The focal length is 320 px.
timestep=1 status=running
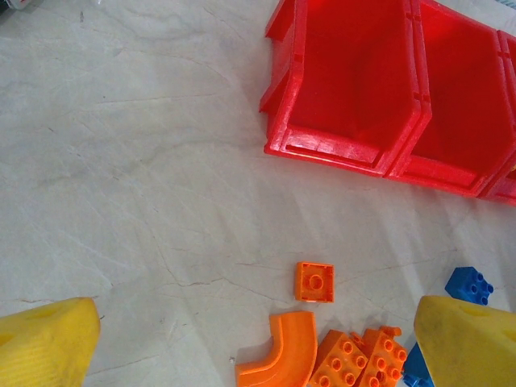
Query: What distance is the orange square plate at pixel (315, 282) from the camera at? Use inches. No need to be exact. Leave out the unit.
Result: 11
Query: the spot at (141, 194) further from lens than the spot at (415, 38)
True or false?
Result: false
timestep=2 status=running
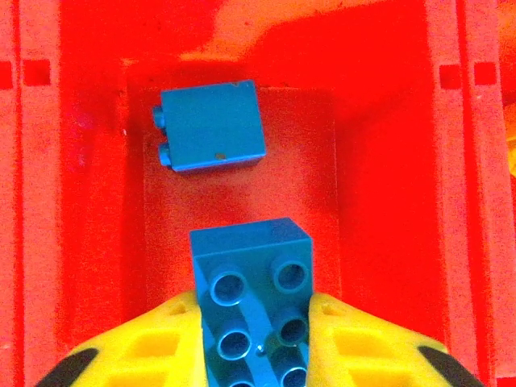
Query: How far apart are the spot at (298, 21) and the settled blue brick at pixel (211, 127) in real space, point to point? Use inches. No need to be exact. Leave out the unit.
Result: 2
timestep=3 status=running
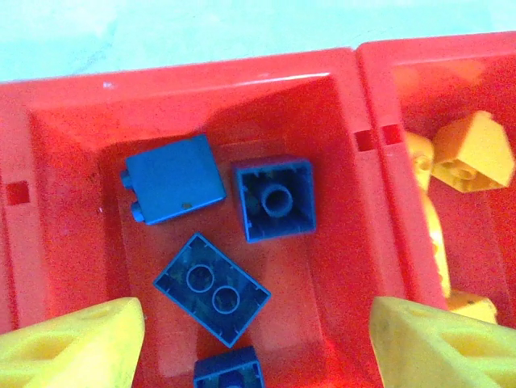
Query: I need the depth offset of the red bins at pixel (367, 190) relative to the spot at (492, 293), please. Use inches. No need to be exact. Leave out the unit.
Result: -3
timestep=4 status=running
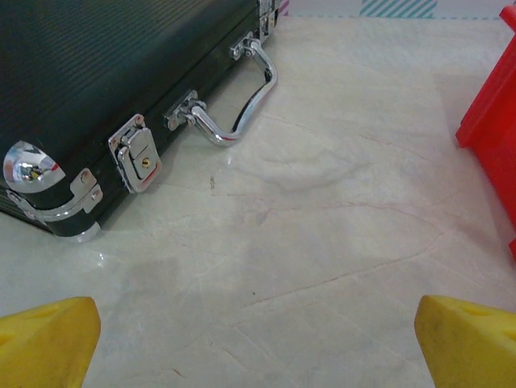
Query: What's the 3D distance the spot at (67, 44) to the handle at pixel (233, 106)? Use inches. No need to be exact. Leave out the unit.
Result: 5
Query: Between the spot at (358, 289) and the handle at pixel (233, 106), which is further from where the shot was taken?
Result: handle at pixel (233, 106)
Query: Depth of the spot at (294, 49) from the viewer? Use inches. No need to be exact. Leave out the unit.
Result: 12
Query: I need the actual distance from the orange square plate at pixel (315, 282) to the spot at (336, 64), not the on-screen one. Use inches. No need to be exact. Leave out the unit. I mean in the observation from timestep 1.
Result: 9
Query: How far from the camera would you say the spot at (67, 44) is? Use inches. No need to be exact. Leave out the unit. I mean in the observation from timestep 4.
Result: 7
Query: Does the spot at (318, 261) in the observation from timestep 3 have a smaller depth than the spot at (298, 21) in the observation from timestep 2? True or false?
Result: false
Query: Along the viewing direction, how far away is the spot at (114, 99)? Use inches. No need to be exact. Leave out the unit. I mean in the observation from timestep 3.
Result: 4
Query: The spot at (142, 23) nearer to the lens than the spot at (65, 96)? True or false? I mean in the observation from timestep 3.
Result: false
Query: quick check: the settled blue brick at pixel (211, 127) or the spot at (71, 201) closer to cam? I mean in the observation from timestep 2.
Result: spot at (71, 201)
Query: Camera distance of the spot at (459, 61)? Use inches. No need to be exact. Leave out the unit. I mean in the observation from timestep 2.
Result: 4
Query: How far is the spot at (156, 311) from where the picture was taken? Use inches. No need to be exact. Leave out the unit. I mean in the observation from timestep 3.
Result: 7
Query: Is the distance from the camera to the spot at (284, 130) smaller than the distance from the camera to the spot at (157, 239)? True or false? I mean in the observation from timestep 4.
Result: false
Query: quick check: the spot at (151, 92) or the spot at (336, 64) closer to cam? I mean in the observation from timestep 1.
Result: spot at (151, 92)
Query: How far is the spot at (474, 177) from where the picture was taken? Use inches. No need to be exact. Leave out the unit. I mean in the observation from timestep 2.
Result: 4
